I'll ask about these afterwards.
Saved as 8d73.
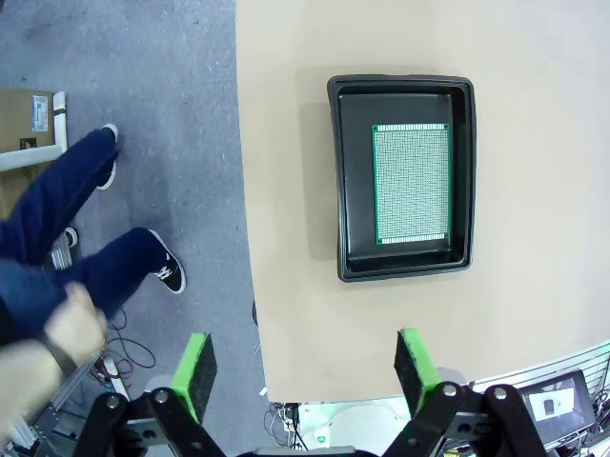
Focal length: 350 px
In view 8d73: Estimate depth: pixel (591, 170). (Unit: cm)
32.3

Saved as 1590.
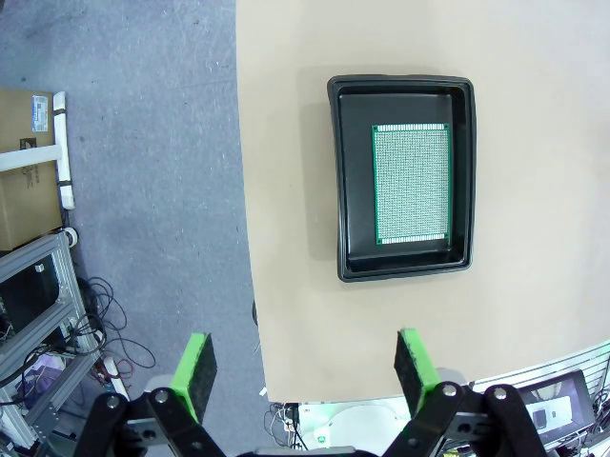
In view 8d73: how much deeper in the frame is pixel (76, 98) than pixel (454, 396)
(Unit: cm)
100.8

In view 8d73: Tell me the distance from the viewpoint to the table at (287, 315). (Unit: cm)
37.0

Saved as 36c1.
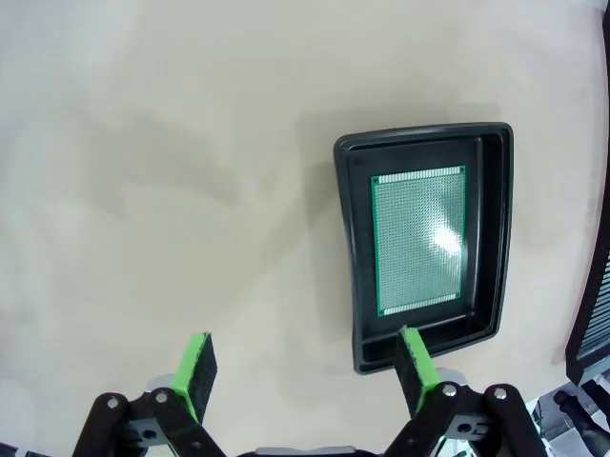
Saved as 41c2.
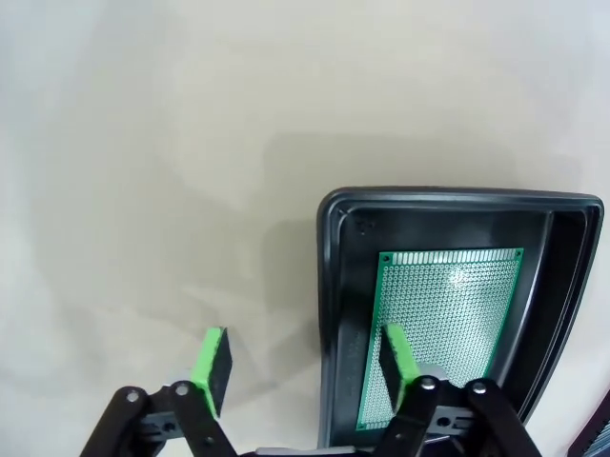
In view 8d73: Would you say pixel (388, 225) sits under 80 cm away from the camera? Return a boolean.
true

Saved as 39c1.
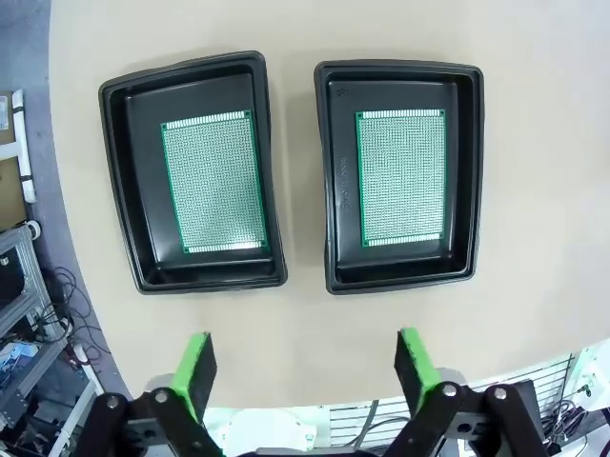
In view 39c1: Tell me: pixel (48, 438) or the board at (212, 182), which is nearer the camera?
board at (212, 182)

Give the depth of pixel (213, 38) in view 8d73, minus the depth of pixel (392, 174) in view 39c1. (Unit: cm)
76.2

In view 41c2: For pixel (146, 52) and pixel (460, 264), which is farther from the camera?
pixel (460, 264)

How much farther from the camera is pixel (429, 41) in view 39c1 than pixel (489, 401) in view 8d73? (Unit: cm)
16.4

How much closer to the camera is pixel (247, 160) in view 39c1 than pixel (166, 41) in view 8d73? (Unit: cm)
76.6

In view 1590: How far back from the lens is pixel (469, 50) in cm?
29.0

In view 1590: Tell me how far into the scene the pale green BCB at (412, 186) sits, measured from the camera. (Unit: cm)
32.9

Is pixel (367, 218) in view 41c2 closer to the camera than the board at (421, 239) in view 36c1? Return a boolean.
true

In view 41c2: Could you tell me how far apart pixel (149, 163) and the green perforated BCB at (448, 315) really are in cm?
15.9

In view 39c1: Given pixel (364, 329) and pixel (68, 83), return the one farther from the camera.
pixel (364, 329)

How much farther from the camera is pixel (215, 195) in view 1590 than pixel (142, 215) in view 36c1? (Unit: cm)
98.4

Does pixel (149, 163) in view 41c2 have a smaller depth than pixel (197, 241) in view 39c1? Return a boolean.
true

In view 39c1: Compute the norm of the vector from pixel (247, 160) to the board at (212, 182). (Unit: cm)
3.6

